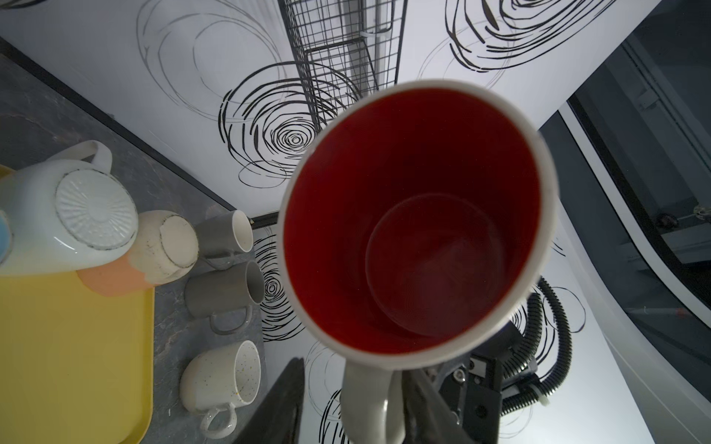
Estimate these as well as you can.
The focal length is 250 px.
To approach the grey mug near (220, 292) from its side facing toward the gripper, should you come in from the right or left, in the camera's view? right
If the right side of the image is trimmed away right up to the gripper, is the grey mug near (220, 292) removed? no
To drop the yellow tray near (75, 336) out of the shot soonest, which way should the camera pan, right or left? right
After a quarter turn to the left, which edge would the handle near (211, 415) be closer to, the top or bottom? bottom
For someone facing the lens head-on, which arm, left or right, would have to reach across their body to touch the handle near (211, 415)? left
